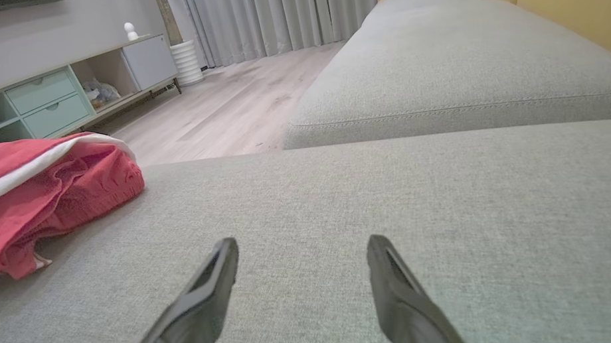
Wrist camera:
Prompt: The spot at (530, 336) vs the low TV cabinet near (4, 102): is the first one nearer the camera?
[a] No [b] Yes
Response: [b]

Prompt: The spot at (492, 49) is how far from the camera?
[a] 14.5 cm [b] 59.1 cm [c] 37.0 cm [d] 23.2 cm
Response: [b]

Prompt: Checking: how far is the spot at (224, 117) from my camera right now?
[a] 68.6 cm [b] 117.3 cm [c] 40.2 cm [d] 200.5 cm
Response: [d]

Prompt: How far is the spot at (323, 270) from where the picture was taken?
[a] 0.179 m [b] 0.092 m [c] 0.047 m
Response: [a]

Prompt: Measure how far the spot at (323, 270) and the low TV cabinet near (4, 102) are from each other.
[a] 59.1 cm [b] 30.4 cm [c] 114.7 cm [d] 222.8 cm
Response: [d]

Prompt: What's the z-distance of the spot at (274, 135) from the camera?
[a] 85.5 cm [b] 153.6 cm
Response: [b]

